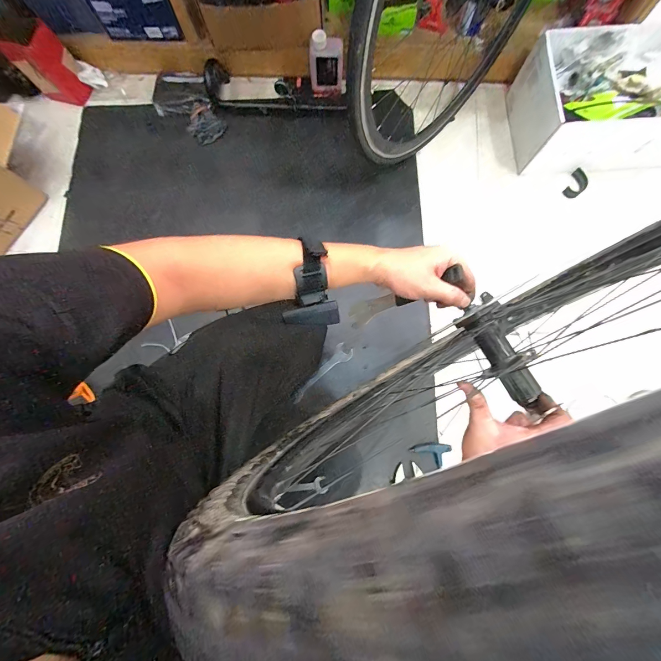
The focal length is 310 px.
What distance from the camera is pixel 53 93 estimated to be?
939 mm

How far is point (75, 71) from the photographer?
0.90m

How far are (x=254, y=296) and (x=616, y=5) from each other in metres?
1.23

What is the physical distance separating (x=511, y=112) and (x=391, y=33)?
0.43 meters

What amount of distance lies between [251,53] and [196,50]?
154 millimetres

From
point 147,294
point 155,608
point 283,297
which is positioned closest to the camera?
point 155,608

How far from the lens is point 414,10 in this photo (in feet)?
2.80

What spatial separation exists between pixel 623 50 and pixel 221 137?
3.618 ft

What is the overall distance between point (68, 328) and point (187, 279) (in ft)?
0.34

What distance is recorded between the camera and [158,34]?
2.739 feet

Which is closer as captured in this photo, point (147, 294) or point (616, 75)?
point (147, 294)

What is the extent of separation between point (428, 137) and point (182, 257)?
0.89 meters

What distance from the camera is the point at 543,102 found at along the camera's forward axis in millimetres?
916

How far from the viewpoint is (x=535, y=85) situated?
0.89 m

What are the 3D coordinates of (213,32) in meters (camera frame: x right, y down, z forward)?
(-0.297, -0.756, 0.792)

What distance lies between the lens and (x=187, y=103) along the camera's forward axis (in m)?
0.94

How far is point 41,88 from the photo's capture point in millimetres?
922

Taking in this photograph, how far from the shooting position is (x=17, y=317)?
214 mm

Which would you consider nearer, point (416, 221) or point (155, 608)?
point (155, 608)

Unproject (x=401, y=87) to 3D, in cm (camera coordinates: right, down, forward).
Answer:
(22.8, -77.8, 99.9)

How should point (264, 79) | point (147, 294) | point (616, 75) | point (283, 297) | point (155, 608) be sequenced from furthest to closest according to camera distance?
point (264, 79) → point (616, 75) → point (283, 297) → point (147, 294) → point (155, 608)

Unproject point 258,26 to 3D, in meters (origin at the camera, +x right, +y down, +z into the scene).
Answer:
(-0.192, -0.807, 0.827)

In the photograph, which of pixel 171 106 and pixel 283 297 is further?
pixel 171 106
